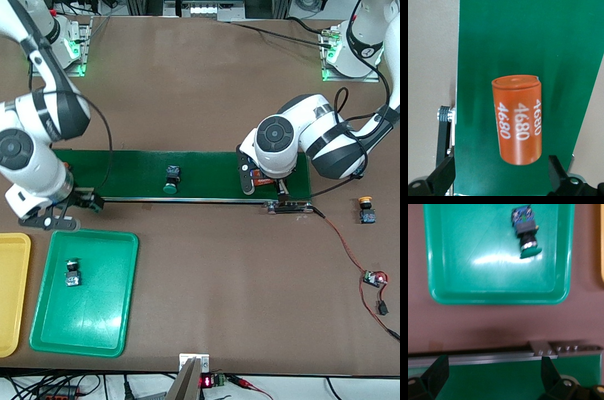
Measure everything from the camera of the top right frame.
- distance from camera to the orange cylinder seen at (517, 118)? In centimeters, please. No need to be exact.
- 13 centimeters.
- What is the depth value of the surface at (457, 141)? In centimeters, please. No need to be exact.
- 18 centimeters.
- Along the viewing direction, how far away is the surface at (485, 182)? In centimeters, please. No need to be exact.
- 21 centimeters.
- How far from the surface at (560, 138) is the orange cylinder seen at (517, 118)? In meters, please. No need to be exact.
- 0.08 meters.
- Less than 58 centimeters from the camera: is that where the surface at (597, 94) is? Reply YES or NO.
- YES.
